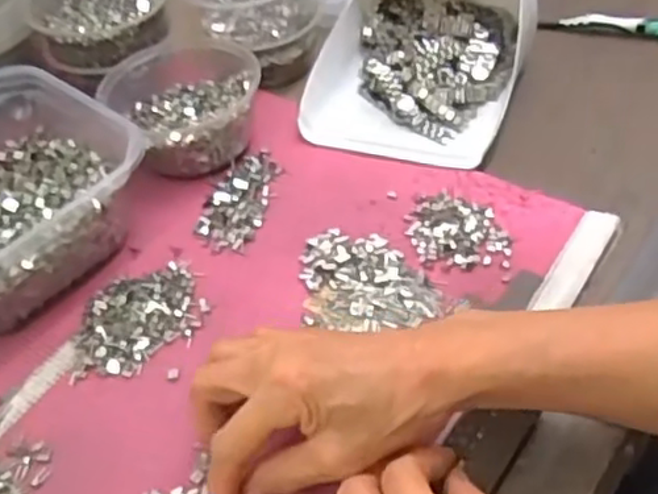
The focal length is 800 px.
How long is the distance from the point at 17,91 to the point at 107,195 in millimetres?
138

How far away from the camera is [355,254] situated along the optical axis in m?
0.51

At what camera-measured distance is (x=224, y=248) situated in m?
0.53

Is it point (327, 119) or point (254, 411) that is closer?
point (254, 411)

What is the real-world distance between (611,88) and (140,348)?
39.6cm

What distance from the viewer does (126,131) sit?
1.671 ft

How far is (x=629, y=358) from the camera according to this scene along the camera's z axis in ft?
1.14

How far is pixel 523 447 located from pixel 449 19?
345 millimetres

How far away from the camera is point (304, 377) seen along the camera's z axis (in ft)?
1.17

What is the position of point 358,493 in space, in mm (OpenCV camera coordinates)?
(14, 109, 359)

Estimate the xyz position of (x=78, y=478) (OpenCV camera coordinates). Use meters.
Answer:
(-0.131, 0.121, 0.434)

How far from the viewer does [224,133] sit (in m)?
0.56

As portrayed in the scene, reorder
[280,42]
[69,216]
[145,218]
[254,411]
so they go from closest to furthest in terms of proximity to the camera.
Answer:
[254,411] → [69,216] → [145,218] → [280,42]

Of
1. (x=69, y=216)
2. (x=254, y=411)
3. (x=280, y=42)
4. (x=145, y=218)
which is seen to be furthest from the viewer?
(x=280, y=42)

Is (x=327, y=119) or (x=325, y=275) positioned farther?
(x=327, y=119)

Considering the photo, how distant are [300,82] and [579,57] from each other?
0.756 feet

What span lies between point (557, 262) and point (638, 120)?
166 millimetres

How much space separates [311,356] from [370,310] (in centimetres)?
11.9

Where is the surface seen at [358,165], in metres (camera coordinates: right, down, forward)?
(0.022, -0.059, 0.572)

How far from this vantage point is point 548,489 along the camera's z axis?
1.333 feet

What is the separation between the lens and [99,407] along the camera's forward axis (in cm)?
46.2

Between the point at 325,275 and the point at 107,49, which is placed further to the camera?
the point at 107,49

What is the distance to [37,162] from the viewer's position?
0.57 metres
